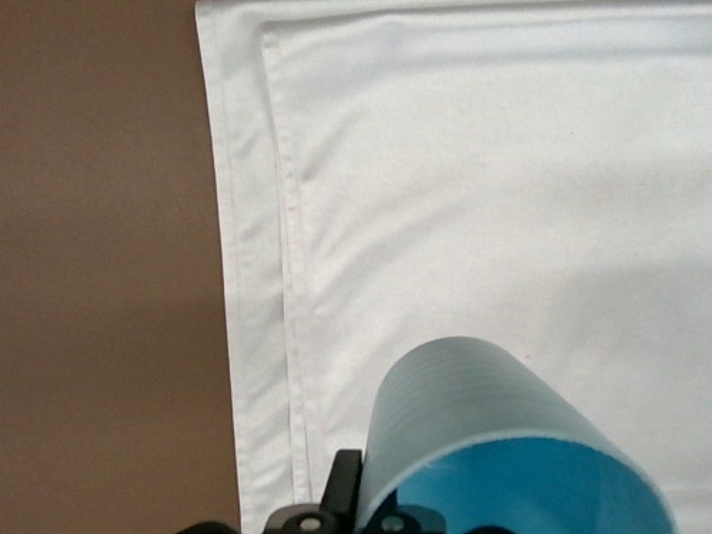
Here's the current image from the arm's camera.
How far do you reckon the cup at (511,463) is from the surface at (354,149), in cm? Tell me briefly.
The distance separating the cup at (511,463) and the surface at (354,149) is roughly 24.3 centimetres.
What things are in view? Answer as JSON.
["white cloth", "cup", "black gripper parts", "brown surface"]
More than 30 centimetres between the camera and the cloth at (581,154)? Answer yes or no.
Yes
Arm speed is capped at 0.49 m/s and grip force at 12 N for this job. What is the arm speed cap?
0.49 m/s
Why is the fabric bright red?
The fabric is actually white, not red.
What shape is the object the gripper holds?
It is roughly cylindrical, with a round open end.
